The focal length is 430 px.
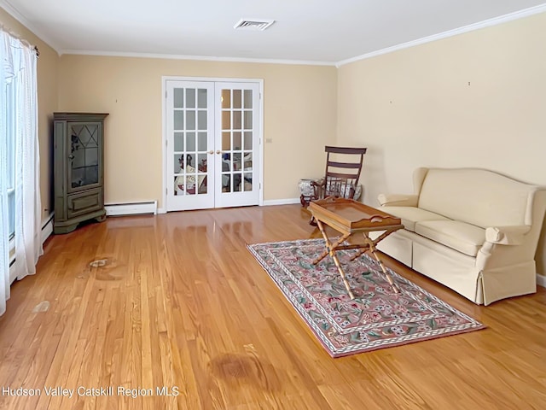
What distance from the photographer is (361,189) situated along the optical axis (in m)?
6.89

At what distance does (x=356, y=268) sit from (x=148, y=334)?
209 cm

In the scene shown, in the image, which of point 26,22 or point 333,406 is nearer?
point 333,406

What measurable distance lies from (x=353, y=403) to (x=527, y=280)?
7.51 feet

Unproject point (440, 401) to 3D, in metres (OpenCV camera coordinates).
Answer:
(0.88, 1.03, 2.27)

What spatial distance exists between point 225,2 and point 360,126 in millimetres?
3707

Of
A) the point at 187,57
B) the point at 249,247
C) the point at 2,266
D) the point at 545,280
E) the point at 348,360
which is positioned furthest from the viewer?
the point at 187,57

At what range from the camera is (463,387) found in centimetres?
240

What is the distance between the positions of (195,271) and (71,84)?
3.72m

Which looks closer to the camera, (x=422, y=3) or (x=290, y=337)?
(x=290, y=337)

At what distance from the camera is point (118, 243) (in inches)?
203

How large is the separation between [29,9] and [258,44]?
2.72 meters

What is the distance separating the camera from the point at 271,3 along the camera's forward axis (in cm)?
376

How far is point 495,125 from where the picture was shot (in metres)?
4.34

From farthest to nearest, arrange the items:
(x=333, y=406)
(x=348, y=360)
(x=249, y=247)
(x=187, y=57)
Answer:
(x=187, y=57)
(x=249, y=247)
(x=348, y=360)
(x=333, y=406)

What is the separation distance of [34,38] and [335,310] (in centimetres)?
434

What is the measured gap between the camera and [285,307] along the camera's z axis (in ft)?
11.3

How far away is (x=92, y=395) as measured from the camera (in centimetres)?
229

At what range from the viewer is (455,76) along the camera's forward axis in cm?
481

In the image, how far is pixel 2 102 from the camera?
3236mm

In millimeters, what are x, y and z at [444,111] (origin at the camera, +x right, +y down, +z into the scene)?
(1985, -1079, 5008)

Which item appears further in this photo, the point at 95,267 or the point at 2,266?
the point at 95,267

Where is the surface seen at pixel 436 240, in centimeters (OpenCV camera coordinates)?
(148, 32, 394)
